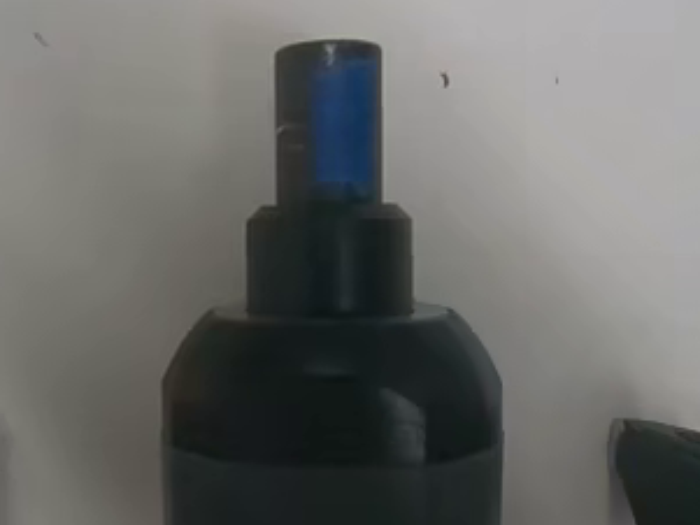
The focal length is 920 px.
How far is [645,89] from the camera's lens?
0.11 m

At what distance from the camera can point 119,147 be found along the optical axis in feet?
0.35

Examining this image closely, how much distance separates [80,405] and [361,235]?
44mm

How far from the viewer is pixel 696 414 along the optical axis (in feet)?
0.36

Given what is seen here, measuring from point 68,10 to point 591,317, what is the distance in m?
0.07

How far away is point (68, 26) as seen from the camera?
4.12 inches

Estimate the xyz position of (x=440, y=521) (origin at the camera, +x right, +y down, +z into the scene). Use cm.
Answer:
(0.8, 2.3, 8.1)

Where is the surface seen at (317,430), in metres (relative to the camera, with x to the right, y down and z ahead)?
(-0.003, 0.014, 0.078)

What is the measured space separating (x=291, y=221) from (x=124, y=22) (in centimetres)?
3.7

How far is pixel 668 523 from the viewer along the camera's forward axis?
3.58 inches

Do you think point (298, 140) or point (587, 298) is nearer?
point (298, 140)

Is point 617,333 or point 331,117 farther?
point 617,333

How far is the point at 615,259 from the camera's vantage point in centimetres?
10.9

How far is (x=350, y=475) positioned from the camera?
3.06 inches

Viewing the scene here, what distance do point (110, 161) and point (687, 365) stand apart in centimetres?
7.0

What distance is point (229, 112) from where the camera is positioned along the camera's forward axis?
105 millimetres

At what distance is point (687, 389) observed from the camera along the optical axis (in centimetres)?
11.0

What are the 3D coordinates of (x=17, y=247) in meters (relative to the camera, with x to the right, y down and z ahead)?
(-0.039, -0.002, 0.106)

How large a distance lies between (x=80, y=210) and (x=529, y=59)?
5.3cm

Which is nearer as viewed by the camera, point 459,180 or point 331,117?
point 331,117
